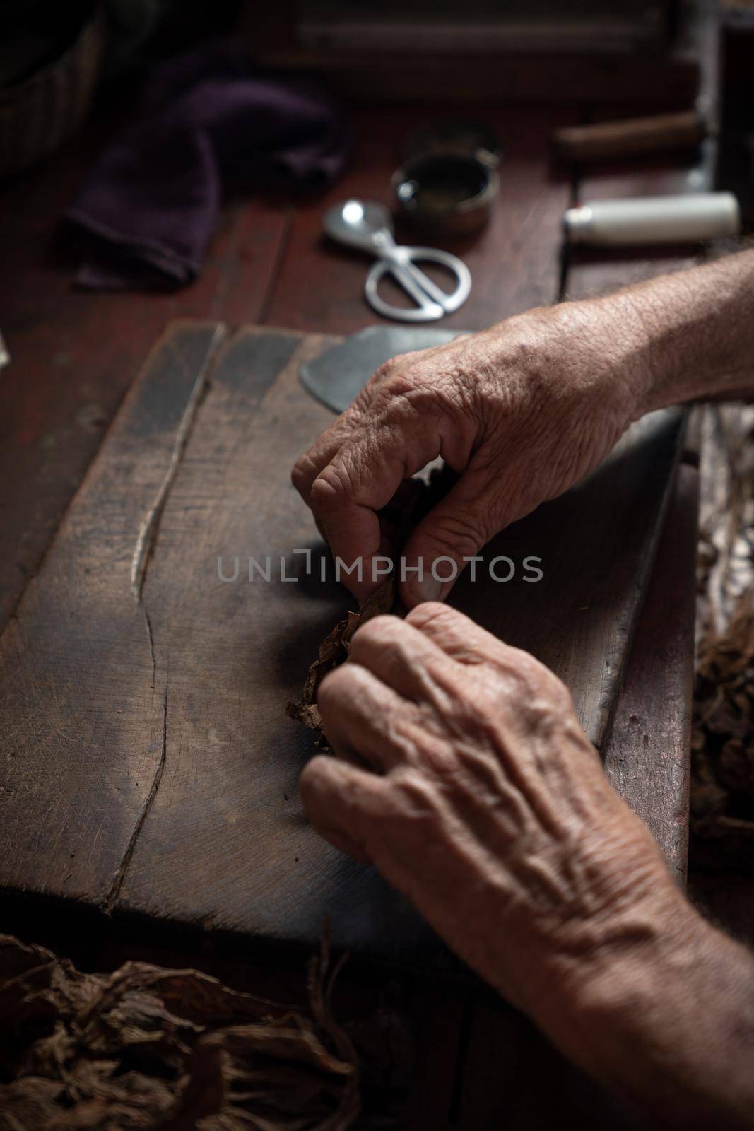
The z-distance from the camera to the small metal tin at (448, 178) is 101 cm.
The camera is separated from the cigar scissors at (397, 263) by 97 cm.
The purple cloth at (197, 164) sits 102 cm from the camera.
